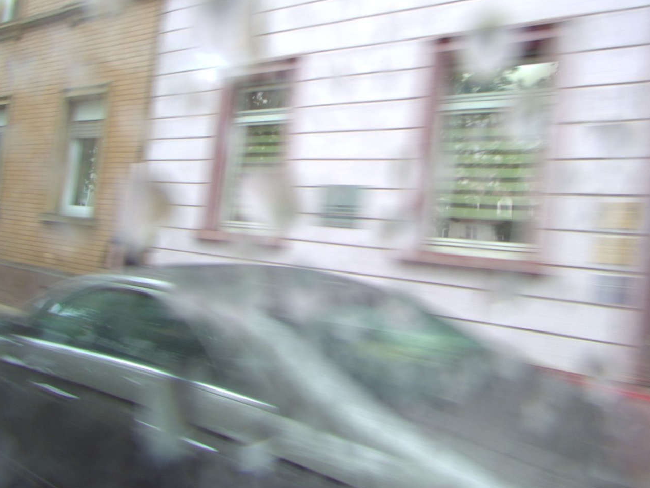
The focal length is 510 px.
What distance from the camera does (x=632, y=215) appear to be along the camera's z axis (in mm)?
3729

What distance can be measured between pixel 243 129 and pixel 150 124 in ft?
4.90

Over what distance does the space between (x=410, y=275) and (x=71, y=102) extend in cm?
665

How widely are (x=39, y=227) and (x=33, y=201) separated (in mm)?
467

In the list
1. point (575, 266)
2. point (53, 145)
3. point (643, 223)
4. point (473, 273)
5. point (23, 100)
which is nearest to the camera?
point (643, 223)

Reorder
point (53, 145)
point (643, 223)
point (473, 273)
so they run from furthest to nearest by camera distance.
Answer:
1. point (53, 145)
2. point (473, 273)
3. point (643, 223)

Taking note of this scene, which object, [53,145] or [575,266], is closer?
[575,266]

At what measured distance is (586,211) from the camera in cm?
392

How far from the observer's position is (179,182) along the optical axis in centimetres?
674

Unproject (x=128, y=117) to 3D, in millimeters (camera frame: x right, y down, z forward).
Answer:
(-2765, -1713, 7528)

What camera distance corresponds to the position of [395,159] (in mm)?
4957

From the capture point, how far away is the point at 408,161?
488 centimetres

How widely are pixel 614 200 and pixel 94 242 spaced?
6826mm

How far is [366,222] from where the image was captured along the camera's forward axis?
199 inches

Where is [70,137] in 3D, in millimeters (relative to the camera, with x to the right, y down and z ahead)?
(-4067, -1632, 8585)

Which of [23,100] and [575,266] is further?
[23,100]

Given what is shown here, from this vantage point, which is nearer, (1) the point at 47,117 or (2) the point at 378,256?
(2) the point at 378,256

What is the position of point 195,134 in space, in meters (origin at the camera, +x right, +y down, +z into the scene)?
(-1.64, -1.33, 6.67)

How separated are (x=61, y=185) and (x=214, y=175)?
11.7ft

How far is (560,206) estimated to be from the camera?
4037 millimetres

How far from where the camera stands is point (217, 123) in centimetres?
644

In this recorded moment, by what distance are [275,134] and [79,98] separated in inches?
157

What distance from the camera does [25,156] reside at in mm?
9032
